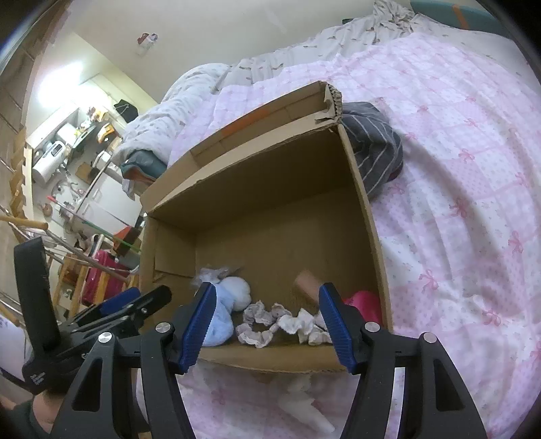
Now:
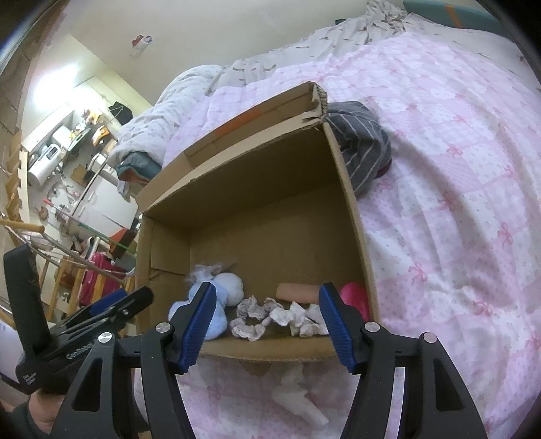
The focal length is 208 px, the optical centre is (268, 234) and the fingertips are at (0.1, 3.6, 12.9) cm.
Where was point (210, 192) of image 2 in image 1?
[217, 194]
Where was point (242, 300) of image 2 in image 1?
[249, 305]
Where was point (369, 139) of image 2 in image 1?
[382, 142]
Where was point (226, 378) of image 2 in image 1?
[231, 383]
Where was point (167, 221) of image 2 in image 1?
[172, 221]
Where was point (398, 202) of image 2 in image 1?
[410, 207]
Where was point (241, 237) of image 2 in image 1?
[249, 240]
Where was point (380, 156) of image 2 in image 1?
[393, 159]
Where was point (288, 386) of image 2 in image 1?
[294, 394]
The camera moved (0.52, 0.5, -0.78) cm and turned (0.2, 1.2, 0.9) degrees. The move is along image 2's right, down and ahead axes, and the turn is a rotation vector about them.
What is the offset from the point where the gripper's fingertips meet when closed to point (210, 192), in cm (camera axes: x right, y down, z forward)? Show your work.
Match in image 1: (217, 194)
Lens distortion: small
With the camera's turn undone = (217, 194) rotated by (-0.2, -1.2, -0.9) degrees = (212, 195)
Shift in y = 195 - 192 = 3 px, too small to triangulate
Estimated depth ~ 24.5 cm
Right of the camera ~ -7.1 cm
Down from the camera ~ -5.1 cm
Offset = (right, down, depth) - fingertips = (-7.1, -5.1, 24.5) - (0.1, 3.6, 12.9) = (-7.2, -8.7, 11.6) cm
Between the fingers? no
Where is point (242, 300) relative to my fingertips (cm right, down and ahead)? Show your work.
Match in image 1: (249, 305)
Lens distortion: small
With the camera's turn undone = (249, 305) rotated by (-0.2, -1.2, -0.9) degrees = (246, 306)
Shift in y = 306 - 300 = 6 px, too small to triangulate
Estimated depth ~ 25.8 cm
Right of the camera ~ -3.4 cm
Down from the camera ~ 8.5 cm
Offset = (right, down, depth) - fingertips = (-3.4, 8.5, 25.8) - (0.1, 3.6, 12.9) = (-3.5, 4.9, 12.9) cm
Between the fingers? no
